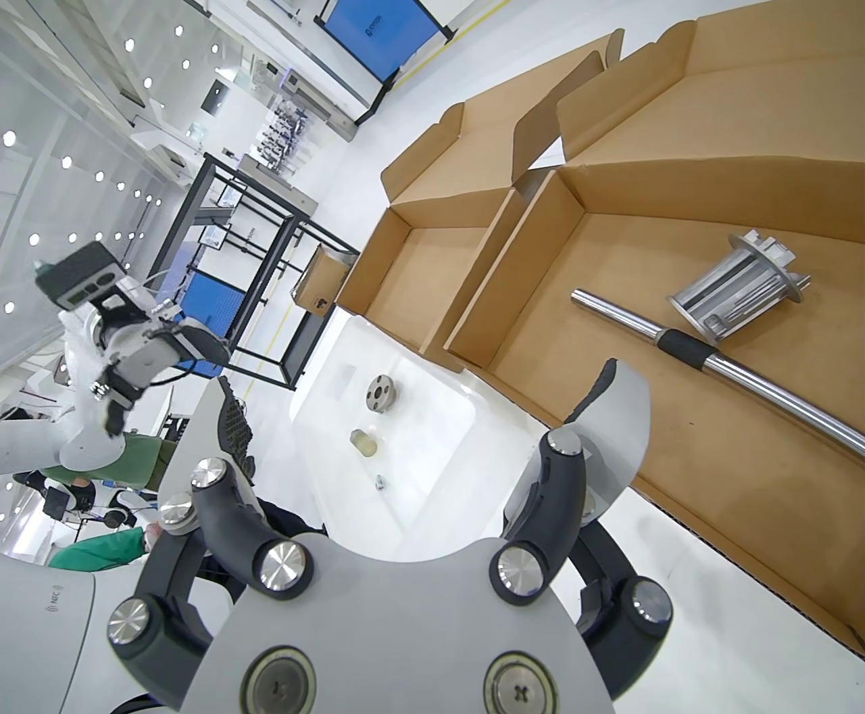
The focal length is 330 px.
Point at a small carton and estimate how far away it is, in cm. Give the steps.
Position in the image: (323, 280)
Edges: (305, 310), (338, 250)
Size in the image = √((338 − 305)² + (310 − 250)²) = 68 px
True size ≈ 31.3 cm
Depth = focal length × true size / size in the image = 330 × 31.3 / 68 = 151.9 cm
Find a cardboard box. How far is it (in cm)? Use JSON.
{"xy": [434, 269], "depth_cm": 52.2}
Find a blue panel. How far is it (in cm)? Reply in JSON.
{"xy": [377, 23], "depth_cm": 317.6}
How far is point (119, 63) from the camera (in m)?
3.38
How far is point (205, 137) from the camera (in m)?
4.42
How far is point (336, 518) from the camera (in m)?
0.47
